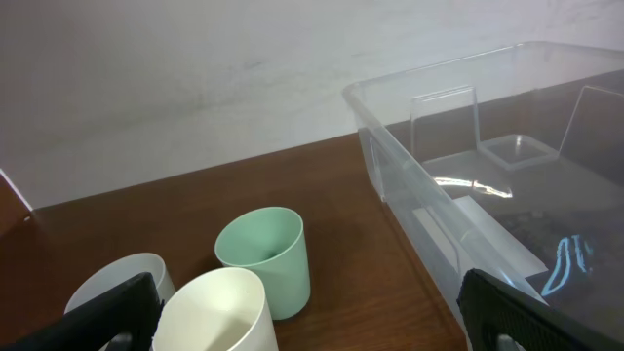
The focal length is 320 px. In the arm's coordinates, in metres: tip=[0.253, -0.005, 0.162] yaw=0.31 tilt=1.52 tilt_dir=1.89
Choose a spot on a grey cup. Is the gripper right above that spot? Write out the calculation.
Grey cup: pixel (129, 268)
Going straight down, the gripper lands: below the image
Error right in the image ≈ -0.188 m
Error up in the image ≈ 0.140 m
Image right, in the arm's axes = (cos(yaw), sin(yaw)) = (cos(0.31), sin(0.31)) = (0.952, 0.305)
Image up, in the arm's axes = (-sin(yaw), cos(yaw)) = (-0.305, 0.952)
Move = error right * image right + error up * image up = -0.188 * (0.952, 0.305) + 0.140 * (-0.305, 0.952) = (-0.222, 0.076) m
Target = tip + move = (0.253, -0.005) + (-0.222, 0.076) = (0.031, 0.071) m
Distance to move = sqrt((-0.222)^2 + 0.076^2) = 0.235 m
Lined up (within 0.02 m)? 0.235 >= 0.02, so no
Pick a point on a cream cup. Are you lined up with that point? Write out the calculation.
Cream cup: pixel (210, 312)
Going straight down, the gripper lands: below the image
Error right in the image ≈ -0.107 m
Error up in the image ≈ 0.099 m
Image right, in the arm's axes = (cos(yaw), sin(yaw)) = (cos(0.31), sin(0.31)) = (0.952, 0.305)
Image up, in the arm's axes = (-sin(yaw), cos(yaw)) = (-0.305, 0.952)
Move = error right * image right + error up * image up = -0.107 * (0.952, 0.305) + 0.099 * (-0.305, 0.952) = (-0.132, 0.062) m
Target = tip + move = (0.253, -0.005) + (-0.132, 0.062) = (0.121, 0.057) m
Distance to move = sqrt((-0.132)^2 + 0.062^2) = 0.146 m
Lined up (within 0.02 m)? 0.146 >= 0.02, so no
